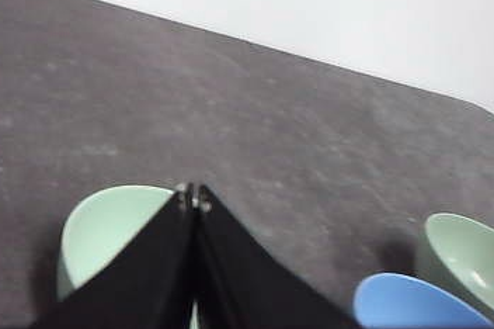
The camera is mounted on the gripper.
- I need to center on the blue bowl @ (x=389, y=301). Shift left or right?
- Right.
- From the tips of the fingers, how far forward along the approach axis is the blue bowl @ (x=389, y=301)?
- 23.9 cm.
